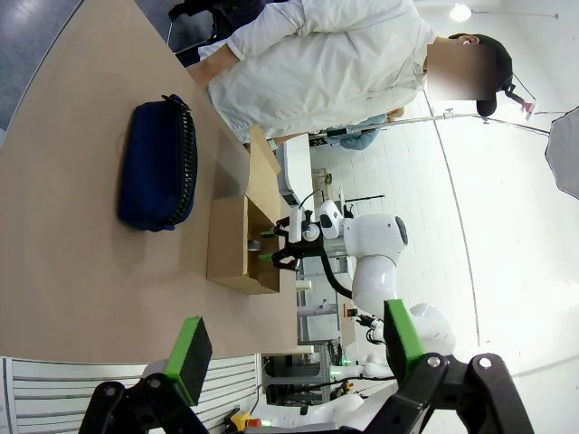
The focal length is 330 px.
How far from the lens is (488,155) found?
159.17 inches

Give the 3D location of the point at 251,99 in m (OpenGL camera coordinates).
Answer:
(-0.110, 0.344, -0.874)

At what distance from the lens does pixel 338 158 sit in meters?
4.818

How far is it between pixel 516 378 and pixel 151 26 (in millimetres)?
4682

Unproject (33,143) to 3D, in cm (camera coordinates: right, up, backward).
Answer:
(-29.6, 9.1, -28.9)

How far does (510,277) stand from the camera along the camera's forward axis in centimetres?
354.6

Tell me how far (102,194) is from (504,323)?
442.2cm

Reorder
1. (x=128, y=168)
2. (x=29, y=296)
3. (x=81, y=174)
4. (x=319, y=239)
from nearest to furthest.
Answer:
(x=29, y=296), (x=81, y=174), (x=128, y=168), (x=319, y=239)

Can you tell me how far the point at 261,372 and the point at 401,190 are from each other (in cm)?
374.4

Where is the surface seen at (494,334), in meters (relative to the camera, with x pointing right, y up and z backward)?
(2.569, -1.408, -3.407)

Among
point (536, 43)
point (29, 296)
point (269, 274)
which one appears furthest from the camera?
point (536, 43)

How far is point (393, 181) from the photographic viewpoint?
444.1 cm

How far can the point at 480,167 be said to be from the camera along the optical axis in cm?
405.7

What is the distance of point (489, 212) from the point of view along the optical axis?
387.5cm

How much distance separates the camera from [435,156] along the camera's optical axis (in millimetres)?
4325

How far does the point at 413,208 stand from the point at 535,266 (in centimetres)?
189.9

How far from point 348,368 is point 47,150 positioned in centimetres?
276.8

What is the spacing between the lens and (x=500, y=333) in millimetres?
3380

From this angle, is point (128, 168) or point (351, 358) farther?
point (351, 358)

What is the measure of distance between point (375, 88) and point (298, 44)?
0.841 feet

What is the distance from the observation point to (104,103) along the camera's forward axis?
41.0 cm

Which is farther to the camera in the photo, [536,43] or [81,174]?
[536,43]
